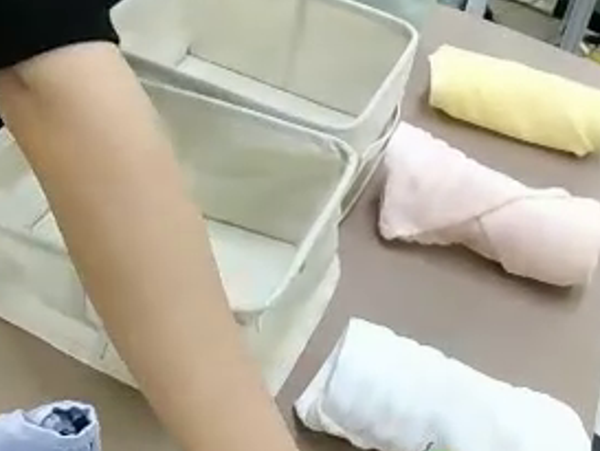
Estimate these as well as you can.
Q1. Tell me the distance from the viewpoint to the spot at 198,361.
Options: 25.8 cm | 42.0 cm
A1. 42.0 cm

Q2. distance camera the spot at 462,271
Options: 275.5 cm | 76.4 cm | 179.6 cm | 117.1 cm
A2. 76.4 cm

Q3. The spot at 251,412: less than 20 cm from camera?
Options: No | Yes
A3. No

